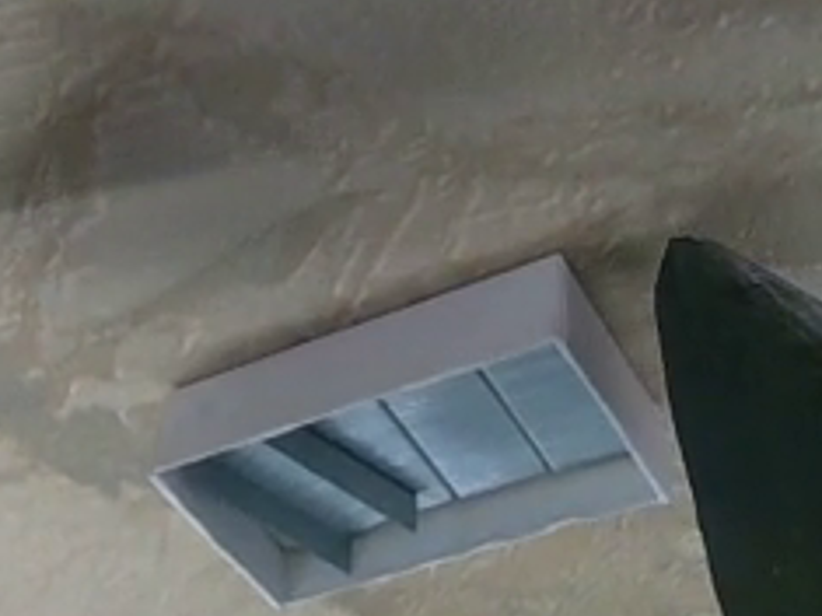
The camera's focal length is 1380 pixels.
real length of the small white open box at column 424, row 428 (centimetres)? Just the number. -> 5.5
